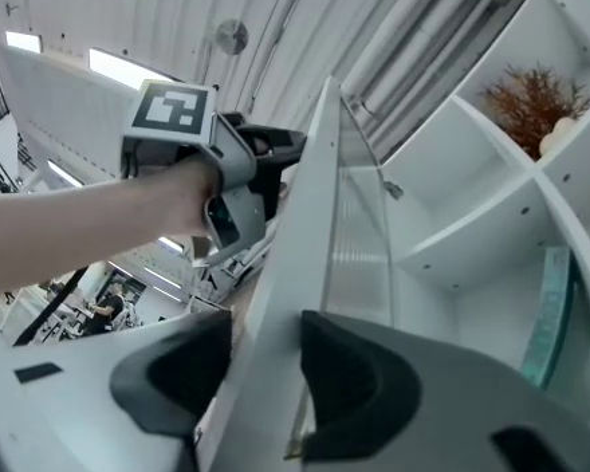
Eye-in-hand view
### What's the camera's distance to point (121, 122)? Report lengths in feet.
About 5.5ft.

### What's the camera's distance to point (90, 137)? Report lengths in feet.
About 6.2ft.

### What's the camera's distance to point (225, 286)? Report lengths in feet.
About 12.3ft.

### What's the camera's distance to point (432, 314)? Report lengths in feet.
About 1.1ft.

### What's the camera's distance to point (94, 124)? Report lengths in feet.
About 5.6ft.

